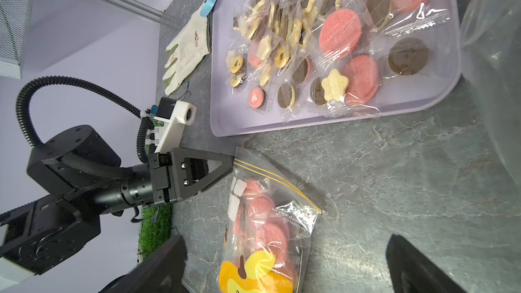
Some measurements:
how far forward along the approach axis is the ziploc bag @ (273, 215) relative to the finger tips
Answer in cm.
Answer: 12.9 centimeters.
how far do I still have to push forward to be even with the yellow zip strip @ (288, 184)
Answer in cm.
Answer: 15.7 centimeters.
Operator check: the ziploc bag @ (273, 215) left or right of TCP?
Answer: Left.
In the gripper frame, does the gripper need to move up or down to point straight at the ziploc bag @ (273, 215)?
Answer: Down.
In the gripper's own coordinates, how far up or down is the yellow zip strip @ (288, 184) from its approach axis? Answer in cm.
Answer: Down 9.8 centimeters.
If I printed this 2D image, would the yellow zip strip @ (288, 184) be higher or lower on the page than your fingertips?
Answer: Higher.
